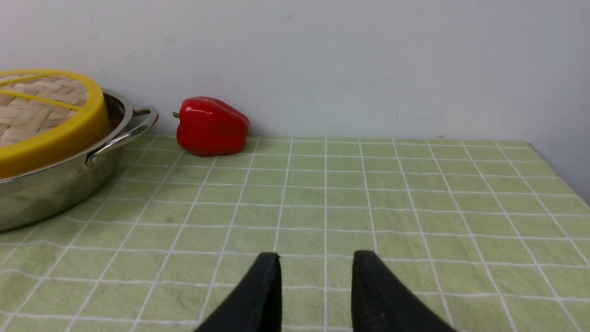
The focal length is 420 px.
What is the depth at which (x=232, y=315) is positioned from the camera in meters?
0.082

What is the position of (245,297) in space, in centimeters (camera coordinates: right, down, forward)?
(-1.2, 2.6, 8.9)

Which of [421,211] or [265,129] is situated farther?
[265,129]

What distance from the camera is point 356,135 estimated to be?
60.0cm

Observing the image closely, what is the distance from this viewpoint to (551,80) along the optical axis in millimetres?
549

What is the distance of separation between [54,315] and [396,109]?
0.454 m

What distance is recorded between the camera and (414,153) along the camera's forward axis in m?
0.558

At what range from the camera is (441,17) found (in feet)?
1.675

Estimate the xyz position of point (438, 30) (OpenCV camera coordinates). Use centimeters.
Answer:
(16.6, -17.6, 51.9)

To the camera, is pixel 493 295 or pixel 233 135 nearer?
pixel 493 295

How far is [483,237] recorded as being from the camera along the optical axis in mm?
410

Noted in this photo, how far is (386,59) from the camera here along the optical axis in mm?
541

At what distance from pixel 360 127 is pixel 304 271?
28.3 centimetres

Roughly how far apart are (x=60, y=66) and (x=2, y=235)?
0.255m

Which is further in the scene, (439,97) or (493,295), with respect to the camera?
(439,97)

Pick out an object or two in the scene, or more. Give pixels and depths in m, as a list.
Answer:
- pot (46, 184): 0.387 m

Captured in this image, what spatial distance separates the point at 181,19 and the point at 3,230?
307 millimetres

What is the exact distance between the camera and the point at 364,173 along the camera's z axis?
514 mm
